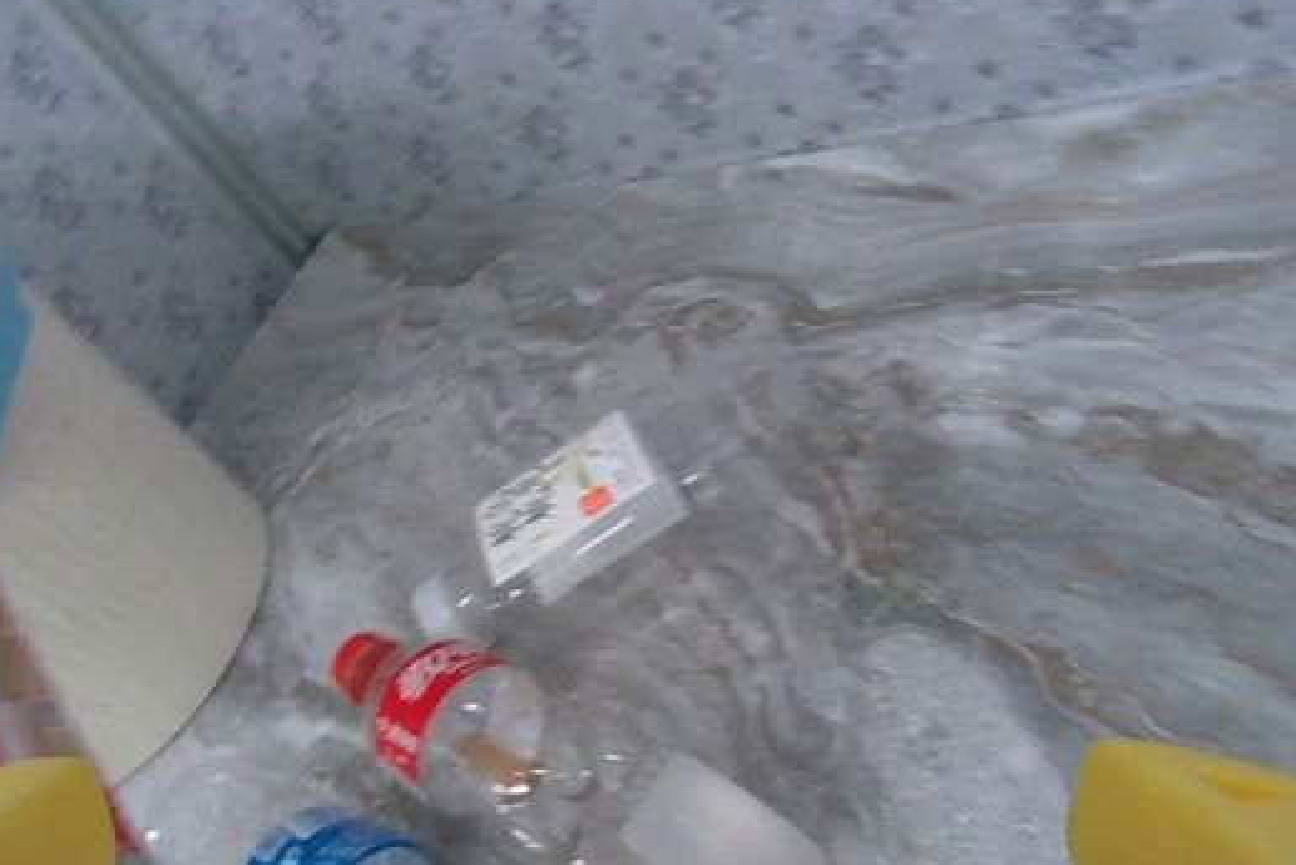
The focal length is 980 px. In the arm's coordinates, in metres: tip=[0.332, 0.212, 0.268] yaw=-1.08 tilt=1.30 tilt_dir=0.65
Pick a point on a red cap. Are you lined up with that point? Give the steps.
Red cap: pixel (357, 663)
Spot straight below the gripper: below the image
Gap right in the image ≈ -0.217 m
Gap up in the image ≈ 0.196 m
Image right, in the arm's axes = (cos(yaw), sin(yaw)) = (cos(-1.08), sin(-1.08)) = (0.471, -0.882)
Image up, in the arm's axes = (-sin(yaw), cos(yaw)) = (0.882, 0.471)
Move = gap right × image right + gap up × image up = -0.217 × (0.471, -0.882) + 0.196 × (0.882, 0.471) = (0.071, 0.284) m
Target = tip + move = (0.332, 0.212) + (0.071, 0.284) = (0.403, 0.496) m
Distance to move = √(0.071² + 0.284²) = 0.293 m
Lined up (within 0.02 m)? 0.293 ≥ 0.02, so no
